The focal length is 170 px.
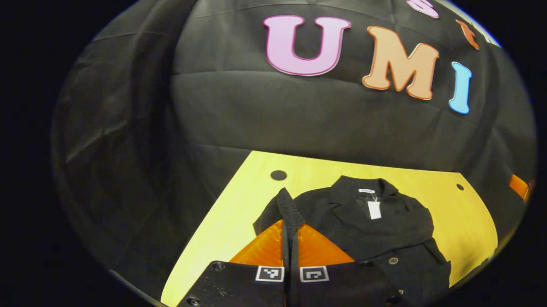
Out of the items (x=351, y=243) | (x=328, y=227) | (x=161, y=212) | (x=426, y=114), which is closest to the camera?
(x=351, y=243)

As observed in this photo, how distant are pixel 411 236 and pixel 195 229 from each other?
0.923m

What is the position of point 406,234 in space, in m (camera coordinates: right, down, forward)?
(0.291, 0.216, 0.232)

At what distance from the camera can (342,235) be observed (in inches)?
10.84

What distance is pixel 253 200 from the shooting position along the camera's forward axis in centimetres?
40.1

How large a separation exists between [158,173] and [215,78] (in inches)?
19.39

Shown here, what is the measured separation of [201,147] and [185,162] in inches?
4.86

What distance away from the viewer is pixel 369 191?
393mm

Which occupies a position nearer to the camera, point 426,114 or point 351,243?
point 351,243

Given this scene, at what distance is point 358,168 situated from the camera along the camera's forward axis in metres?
0.545

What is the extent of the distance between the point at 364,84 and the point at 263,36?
42.1 centimetres

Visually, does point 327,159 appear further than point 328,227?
Yes

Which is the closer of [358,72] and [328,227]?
[328,227]

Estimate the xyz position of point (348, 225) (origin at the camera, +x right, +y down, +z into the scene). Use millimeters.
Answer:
(159, 181, 296)

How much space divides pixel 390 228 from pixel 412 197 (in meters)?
0.238

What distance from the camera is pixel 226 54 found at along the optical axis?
515 millimetres

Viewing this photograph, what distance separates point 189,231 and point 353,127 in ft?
3.103

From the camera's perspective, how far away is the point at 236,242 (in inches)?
11.18

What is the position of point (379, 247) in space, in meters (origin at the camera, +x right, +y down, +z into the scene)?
(0.205, 0.220, 0.223)

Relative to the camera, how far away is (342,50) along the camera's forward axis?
41.3 centimetres

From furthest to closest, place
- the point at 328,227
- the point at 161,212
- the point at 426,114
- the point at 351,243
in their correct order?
the point at 161,212 > the point at 426,114 > the point at 328,227 > the point at 351,243

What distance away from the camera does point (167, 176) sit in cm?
61.0

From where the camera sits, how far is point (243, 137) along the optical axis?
680 mm
